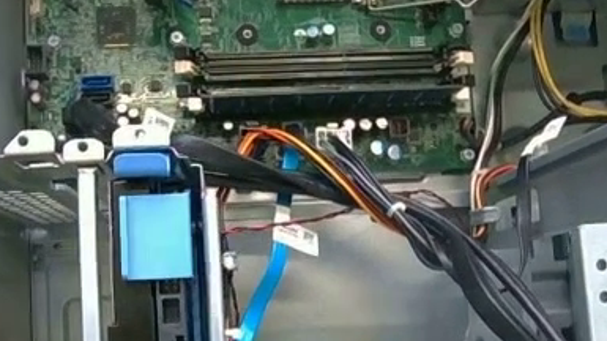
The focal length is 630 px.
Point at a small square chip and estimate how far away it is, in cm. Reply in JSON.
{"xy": [117, 19], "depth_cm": 34.1}
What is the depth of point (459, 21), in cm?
35.2
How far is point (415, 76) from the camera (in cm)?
34.3
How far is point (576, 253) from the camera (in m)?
0.199
